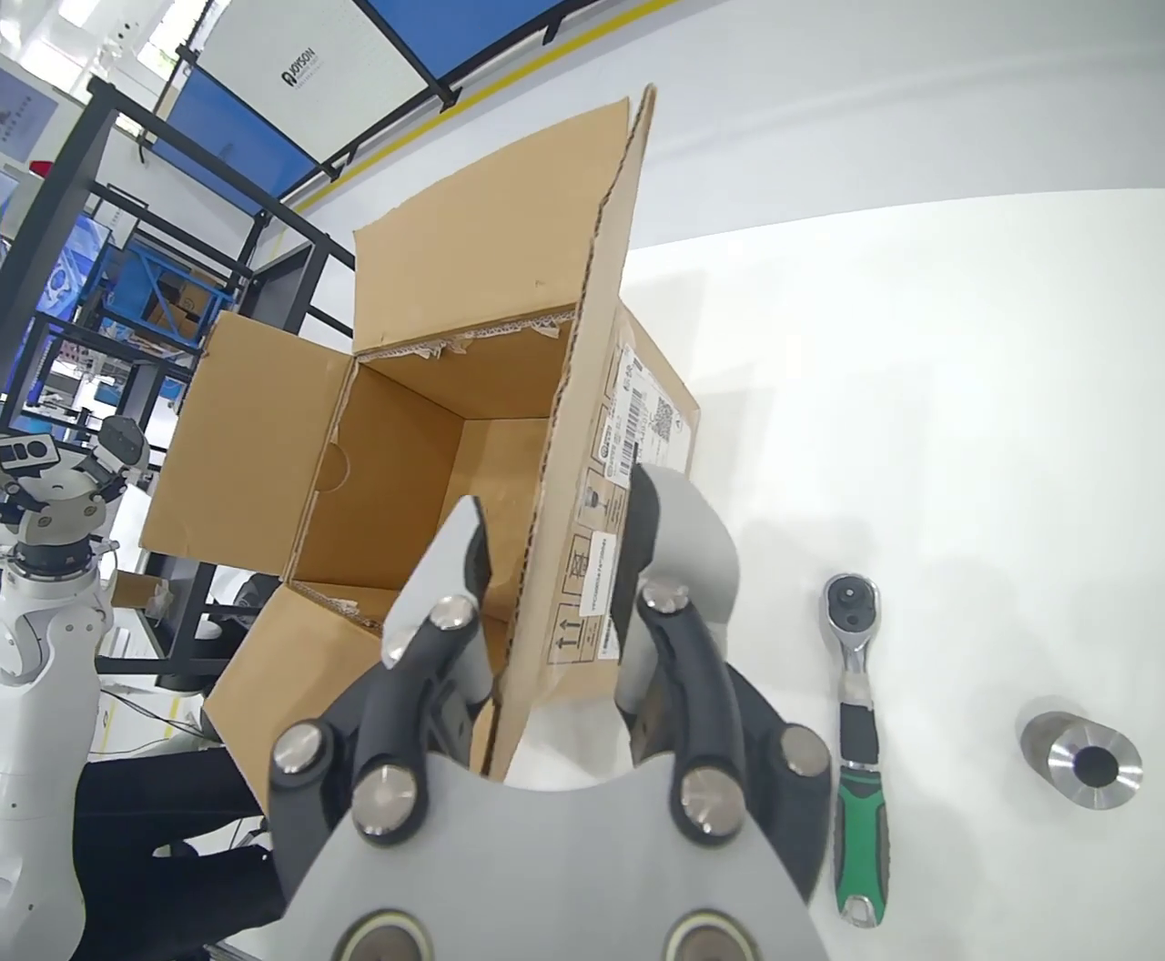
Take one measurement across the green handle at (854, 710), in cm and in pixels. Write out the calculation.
True span ≈ 19.6 cm
Opposite edges: (848, 575), (864, 928)
Span in pixels = sqrt((864 - 848)^2 + (928 - 575)^2) = 353 px
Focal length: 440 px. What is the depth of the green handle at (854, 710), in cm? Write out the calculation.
Depth = focal length * true span / span in pixels = 440 * 19.6 / 353 = 24.4 cm
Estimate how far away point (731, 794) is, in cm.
5.5
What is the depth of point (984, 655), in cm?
24.1
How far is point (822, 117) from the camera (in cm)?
114.2
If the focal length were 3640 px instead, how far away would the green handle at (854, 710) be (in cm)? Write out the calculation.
Depth = focal length * true span / span in pixels = 3640 * 19.6 / 353 = 202.1 cm
